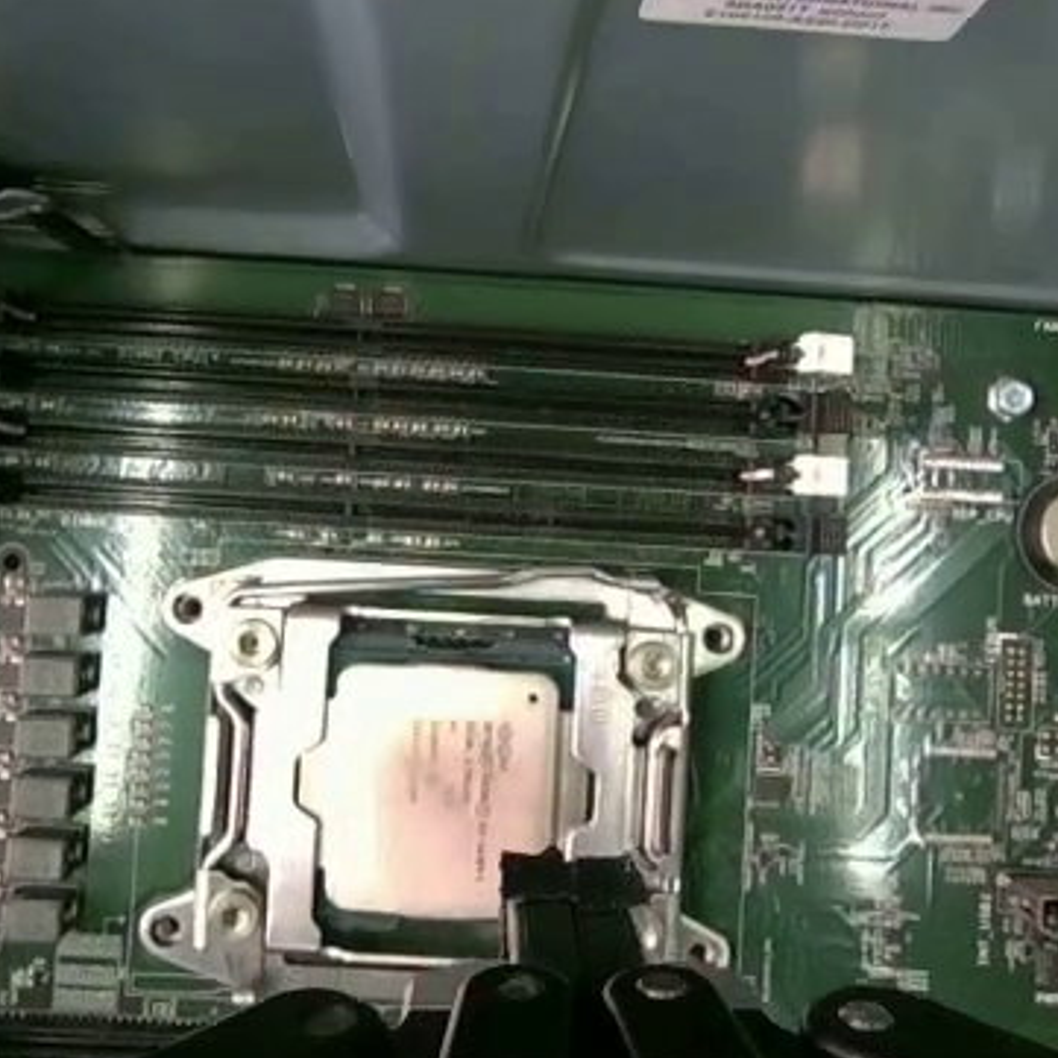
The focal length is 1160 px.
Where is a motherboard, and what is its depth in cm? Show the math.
Location: (98, 652)
Edges: (391, 1007), (405, 277)
Span in pixels = √((405 − 391)² + (1007 − 277)²) = 730 px
Real span ≈ 12.8 cm
Distance from the camera = focal length × real span ÷ span in pixels = 1160 × 12.8 ÷ 730 = 20.3 cm
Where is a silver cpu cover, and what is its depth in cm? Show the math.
Location: (370, 778)
Edges: (206, 774), (683, 792)
Span in pixels = √((683 − 206)² + (792 − 774)²) = 477 px
Real span ≈ 8.2 cm
Distance from the camera = focal length × real span ÷ span in pixels = 1160 × 8.2 ÷ 477 = 19.9 cm
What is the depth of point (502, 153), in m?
0.153
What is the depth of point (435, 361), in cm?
20.7
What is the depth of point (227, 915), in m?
0.197
